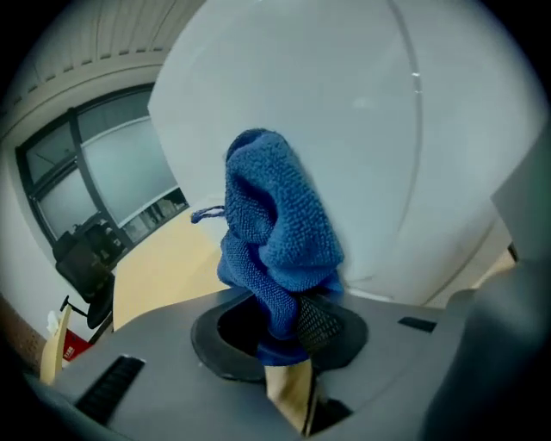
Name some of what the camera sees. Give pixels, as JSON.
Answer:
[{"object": "bunched blue cloth", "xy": [275, 224]}]

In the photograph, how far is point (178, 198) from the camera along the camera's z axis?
1990mm

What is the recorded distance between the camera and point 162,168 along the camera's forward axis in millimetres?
1589

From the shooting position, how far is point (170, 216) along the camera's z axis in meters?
1.901
